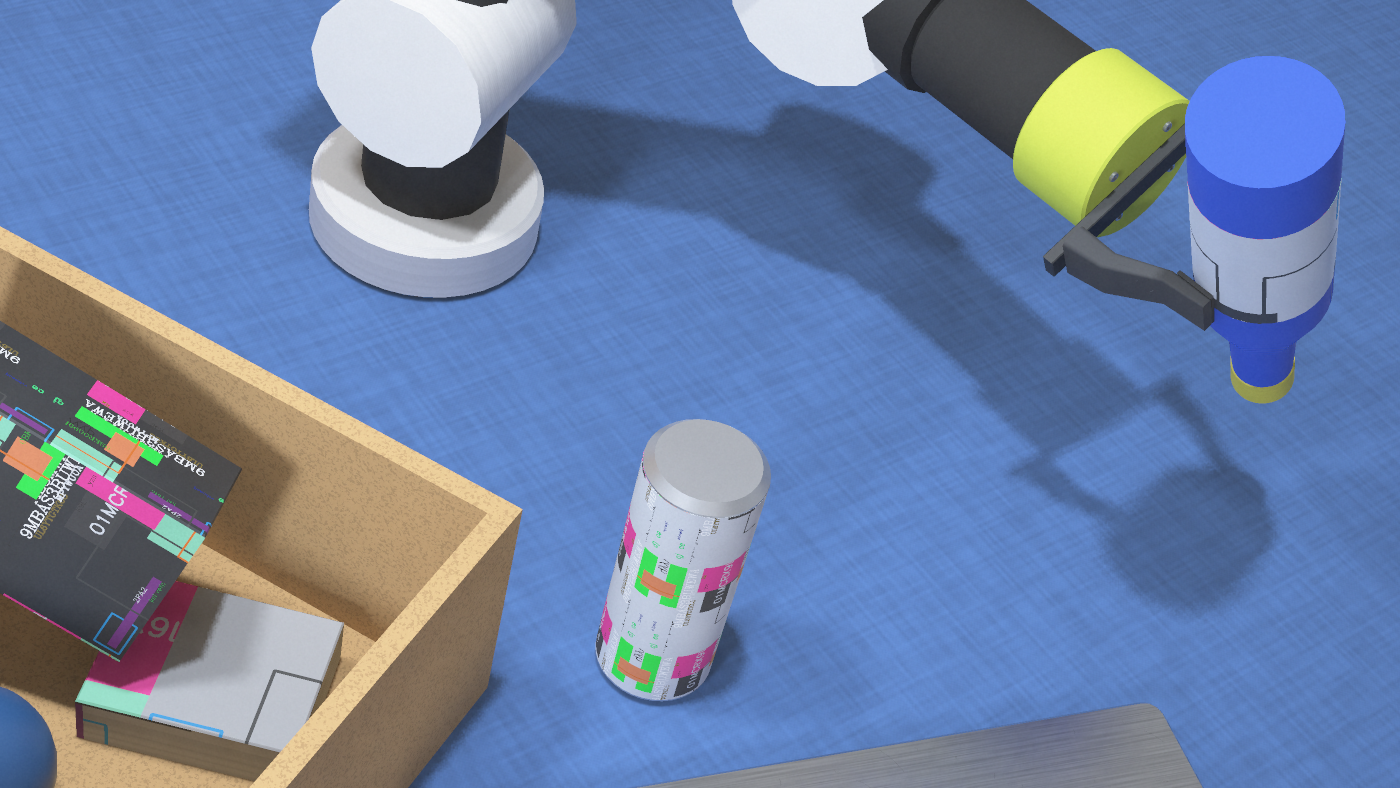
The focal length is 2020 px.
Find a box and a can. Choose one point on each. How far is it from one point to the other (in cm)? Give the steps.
Box: at (212, 682), depth ~ 82.5 cm
Can: at (681, 557), depth ~ 82.3 cm
Offset in the image plane ~ 19.8 cm
Depth offset = 82.5 - 82.3 = 0.2 cm
Total distance = sqrt(offset in the image plane**2 + depth offset**2) = sqrt(19.8**2 + 0.2**2) = 19.8 cm
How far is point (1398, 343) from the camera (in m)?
1.176
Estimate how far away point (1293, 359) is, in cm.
95.7
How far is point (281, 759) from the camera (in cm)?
70.1
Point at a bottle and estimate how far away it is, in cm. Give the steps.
Pixel: (1265, 210)
Opposite edges: (1190, 229), (1337, 229)
Size in the image = 1337 - 1190 = 147 px
True size ~ 5.8 cm
Depth = focal length * true size / size in the image = 2020 * 5.8 / 147 = 79.7 cm
